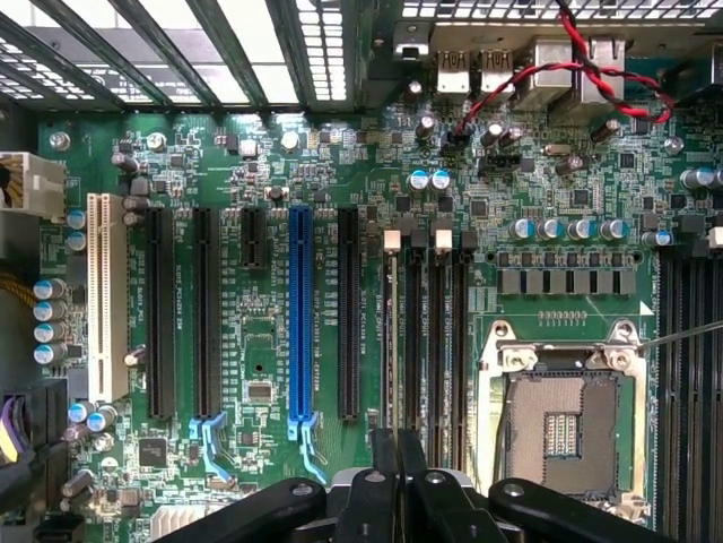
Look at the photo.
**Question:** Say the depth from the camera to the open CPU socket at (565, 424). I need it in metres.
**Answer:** About 0.198 m.

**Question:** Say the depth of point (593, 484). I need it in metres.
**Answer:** About 0.199 m.

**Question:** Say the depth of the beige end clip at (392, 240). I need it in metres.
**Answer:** About 0.178 m.

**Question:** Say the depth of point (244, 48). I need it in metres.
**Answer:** About 0.142 m.

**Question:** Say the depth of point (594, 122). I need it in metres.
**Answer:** About 0.194 m.

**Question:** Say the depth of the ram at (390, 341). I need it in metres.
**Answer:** About 0.197 m.

